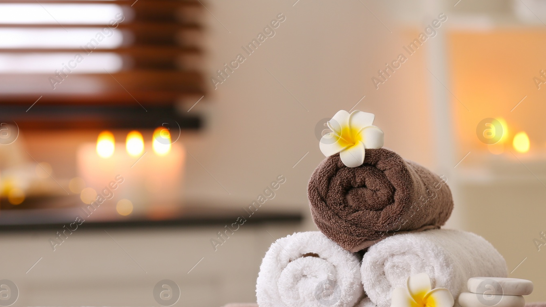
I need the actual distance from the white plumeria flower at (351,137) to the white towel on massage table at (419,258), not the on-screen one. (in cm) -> 14.4 cm.
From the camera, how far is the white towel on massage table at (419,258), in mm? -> 904 mm.
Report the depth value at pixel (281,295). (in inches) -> 37.1 in.
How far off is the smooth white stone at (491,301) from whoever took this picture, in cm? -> 87.9 cm.
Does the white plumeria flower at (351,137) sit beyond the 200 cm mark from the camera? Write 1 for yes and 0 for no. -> 0
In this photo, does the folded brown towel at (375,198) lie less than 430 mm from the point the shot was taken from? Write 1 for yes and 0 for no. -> 0
